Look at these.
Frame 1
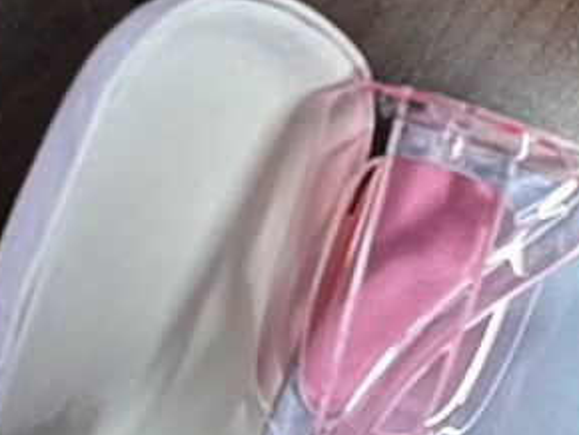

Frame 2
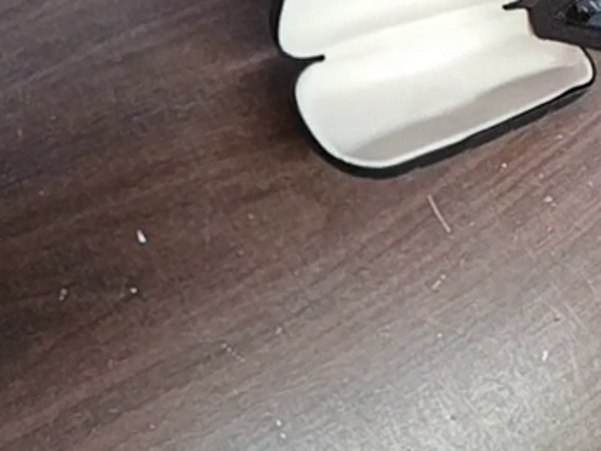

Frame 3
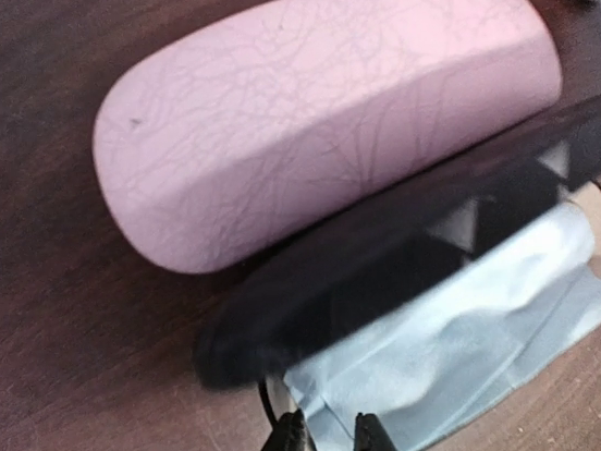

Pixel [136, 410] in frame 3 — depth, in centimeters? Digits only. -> 11.6
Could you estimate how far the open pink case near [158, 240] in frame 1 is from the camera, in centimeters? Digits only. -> 9.1
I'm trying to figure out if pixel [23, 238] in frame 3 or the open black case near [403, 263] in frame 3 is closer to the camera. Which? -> open black case near [403, 263] in frame 3
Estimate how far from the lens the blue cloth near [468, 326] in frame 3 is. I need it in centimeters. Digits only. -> 11.7
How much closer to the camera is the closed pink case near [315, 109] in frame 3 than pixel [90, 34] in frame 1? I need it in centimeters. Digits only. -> 4.0
